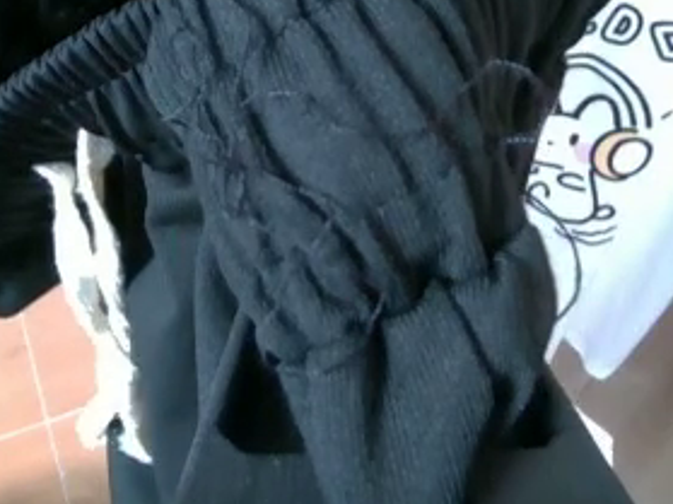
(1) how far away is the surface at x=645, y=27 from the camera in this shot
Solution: Looks like 609 millimeters.
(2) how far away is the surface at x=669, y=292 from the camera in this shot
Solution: Looks like 856 millimeters.
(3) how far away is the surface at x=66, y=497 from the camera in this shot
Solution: Looks like 1200 millimeters.
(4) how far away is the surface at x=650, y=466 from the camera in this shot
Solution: Looks like 1091 millimeters.
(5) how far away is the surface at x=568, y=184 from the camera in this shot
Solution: Looks like 742 millimeters.
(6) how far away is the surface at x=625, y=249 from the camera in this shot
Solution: Looks like 777 millimeters.
